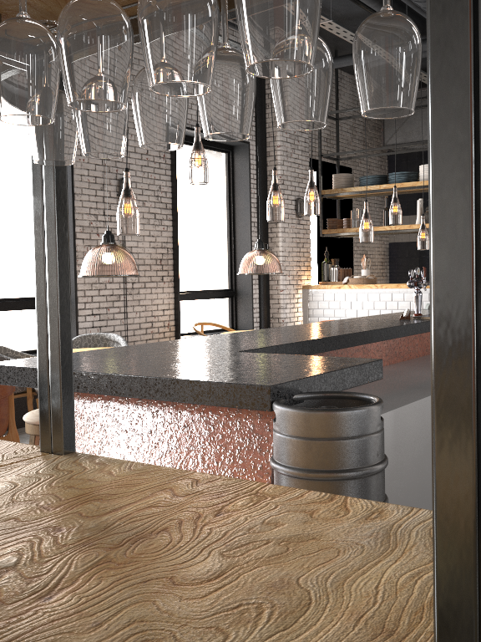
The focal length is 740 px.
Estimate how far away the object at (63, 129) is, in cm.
146.9
